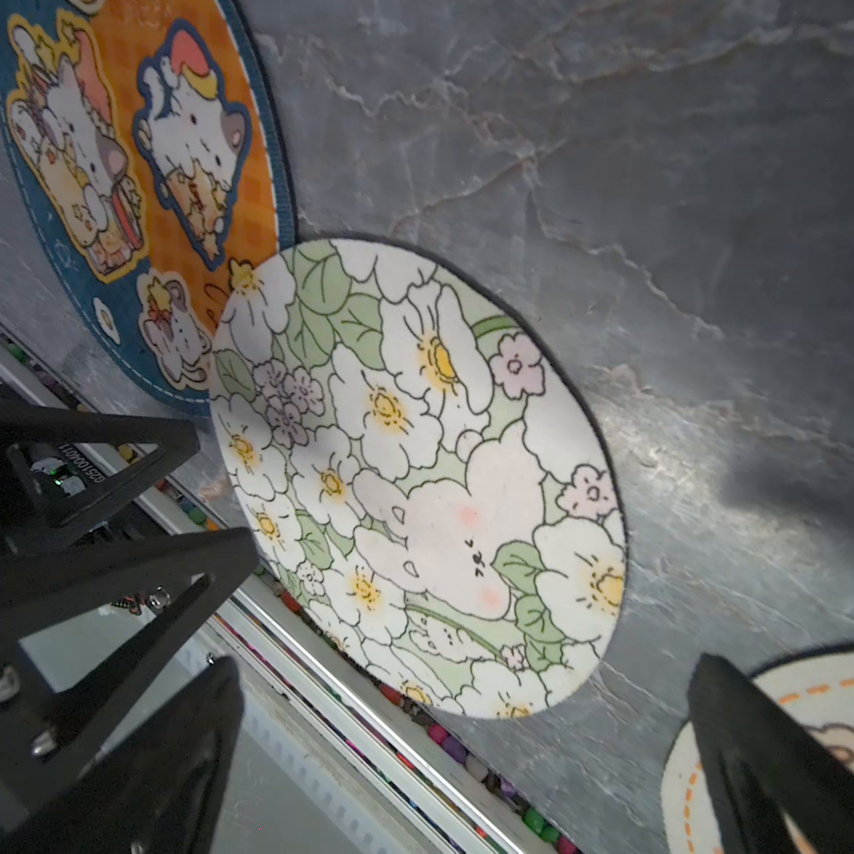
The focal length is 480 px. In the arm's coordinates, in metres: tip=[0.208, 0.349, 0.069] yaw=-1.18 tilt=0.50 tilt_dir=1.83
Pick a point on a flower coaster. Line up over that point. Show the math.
Flower coaster: at (415, 460)
Going straight down, the gripper lands at: (556, 530)
Offset right in the picture ≈ -0.050 m
Offset up in the picture ≈ 0.009 m
Picture right, in the arm's axes = (cos(yaw), sin(yaw)) = (cos(-1.18), sin(-1.18)) = (0.381, -0.925)
Picture up, in the arm's axes = (-sin(yaw), cos(yaw)) = (0.925, 0.381)
Move = offset right × picture right + offset up × picture up = -0.050 × (0.381, -0.925) + 0.009 × (0.925, 0.381) = (-0.011, 0.050) m
New position = tip + move = (0.208, 0.349) + (-0.011, 0.050) = (0.197, 0.399) m
Length of the move = √((-0.011)² + 0.050²) = 0.051 m
Lined up before moving (within 0.02 m)? 0.051 ≥ 0.02, so no
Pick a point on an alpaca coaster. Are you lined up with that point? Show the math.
Alpaca coaster: at (145, 155)
Going straight down, the gripper lands at: (556, 530)
Offset right in the picture ≈ -0.161 m
Offset up in the picture ≈ 0.098 m
Picture right, in the arm's axes = (cos(yaw), sin(yaw)) = (cos(-1.18), sin(-1.18)) = (0.381, -0.925)
Picture up, in the arm's axes = (-sin(yaw), cos(yaw)) = (0.925, 0.381)
Move = offset right × picture right + offset up × picture up = -0.161 × (0.381, -0.925) + 0.098 × (0.925, 0.381) = (0.029, 0.186) m
New position = tip + move = (0.208, 0.349) + (0.029, 0.186) = (0.237, 0.535) m
Length of the move = √(0.029² + 0.186²) = 0.188 m
Lined up (within 0.02 m)? 0.188 ≥ 0.02, so no
